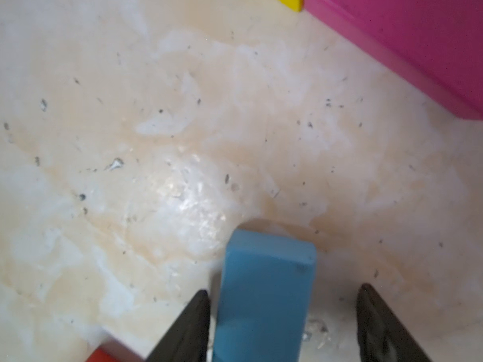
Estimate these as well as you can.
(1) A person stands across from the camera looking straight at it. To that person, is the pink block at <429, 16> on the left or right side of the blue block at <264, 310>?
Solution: Left
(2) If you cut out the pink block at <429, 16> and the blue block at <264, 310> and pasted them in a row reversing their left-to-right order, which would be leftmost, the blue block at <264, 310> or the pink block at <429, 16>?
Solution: The pink block
